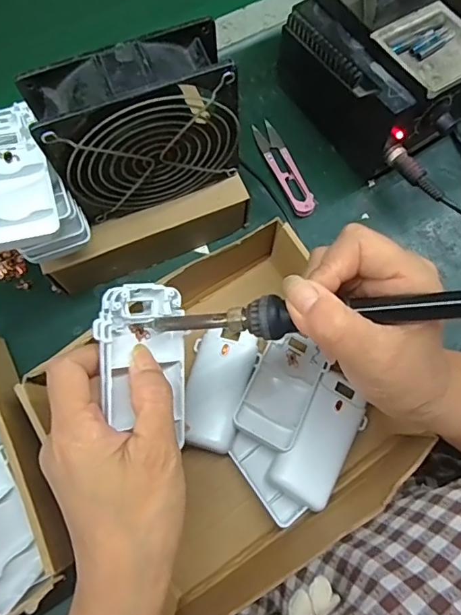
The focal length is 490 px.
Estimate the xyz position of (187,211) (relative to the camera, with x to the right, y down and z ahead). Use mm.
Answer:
(-34, -75, 378)

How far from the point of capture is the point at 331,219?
42.7 cm

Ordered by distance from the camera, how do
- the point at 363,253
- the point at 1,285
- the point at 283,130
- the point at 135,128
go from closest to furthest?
the point at 363,253 < the point at 135,128 < the point at 1,285 < the point at 283,130

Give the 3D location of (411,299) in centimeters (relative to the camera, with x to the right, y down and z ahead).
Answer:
(8.8, -0.4, 23.7)

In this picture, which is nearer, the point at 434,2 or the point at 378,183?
the point at 434,2

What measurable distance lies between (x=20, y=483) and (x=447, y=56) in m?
0.42

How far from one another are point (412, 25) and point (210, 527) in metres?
0.40

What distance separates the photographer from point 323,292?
233 mm

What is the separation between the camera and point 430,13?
363mm

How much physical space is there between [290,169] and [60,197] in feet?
0.71

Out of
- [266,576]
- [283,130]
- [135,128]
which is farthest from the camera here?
[283,130]

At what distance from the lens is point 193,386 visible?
362mm

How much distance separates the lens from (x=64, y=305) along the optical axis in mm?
400

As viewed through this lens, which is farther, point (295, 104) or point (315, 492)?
point (295, 104)

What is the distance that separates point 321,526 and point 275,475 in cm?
4.4

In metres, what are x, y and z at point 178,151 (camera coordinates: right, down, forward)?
(-0.034, -0.103, 0.317)

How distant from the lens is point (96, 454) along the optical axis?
0.807 ft

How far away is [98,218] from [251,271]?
0.422 ft

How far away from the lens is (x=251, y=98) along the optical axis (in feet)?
1.51

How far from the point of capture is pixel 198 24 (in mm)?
273

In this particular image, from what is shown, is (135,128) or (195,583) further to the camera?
(195,583)

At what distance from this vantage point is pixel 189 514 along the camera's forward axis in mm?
361

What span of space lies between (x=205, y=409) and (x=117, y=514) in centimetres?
12.0
